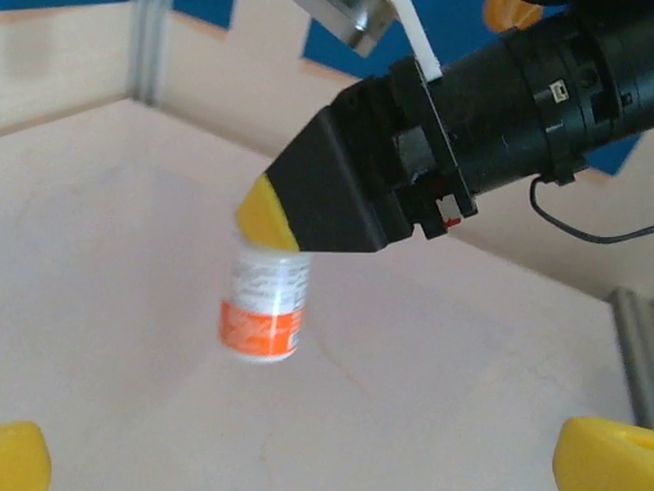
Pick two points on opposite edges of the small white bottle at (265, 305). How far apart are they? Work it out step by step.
Actual size ≈ 3.7 cm
Endpoints: (228, 297), (301, 313)
Size in pixels = sqrt((301 - 228)^2 + (313 - 297)^2) = 75 px
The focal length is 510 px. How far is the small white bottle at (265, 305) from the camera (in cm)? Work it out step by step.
Depth = focal length * actual size / size in pixels = 510 * 3.7 / 75 = 25.2 cm
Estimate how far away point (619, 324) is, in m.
0.57
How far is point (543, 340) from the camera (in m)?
0.51
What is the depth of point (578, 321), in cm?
55.1
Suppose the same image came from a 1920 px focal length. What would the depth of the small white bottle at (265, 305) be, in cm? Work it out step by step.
Depth = focal length * actual size / size in pixels = 1920 * 3.7 / 75 = 94.7 cm
